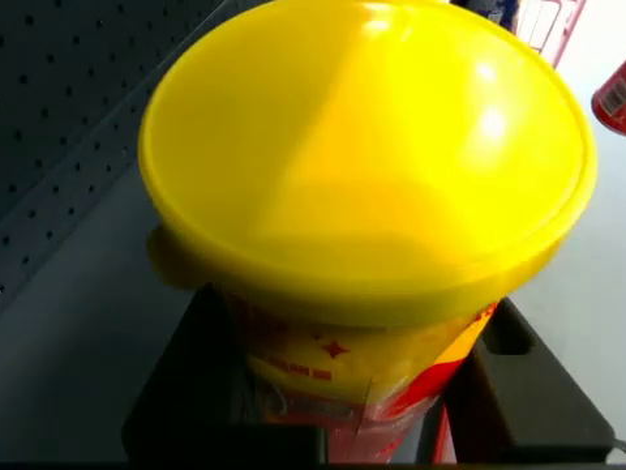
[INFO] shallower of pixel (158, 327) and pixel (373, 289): pixel (373, 289)
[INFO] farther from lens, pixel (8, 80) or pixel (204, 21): pixel (204, 21)
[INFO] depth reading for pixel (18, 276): 0.304 m
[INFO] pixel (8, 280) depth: 0.297 m
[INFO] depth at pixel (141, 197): 0.365 m
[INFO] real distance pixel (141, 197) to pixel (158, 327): 0.130 m
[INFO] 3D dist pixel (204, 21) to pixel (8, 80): 0.227 m
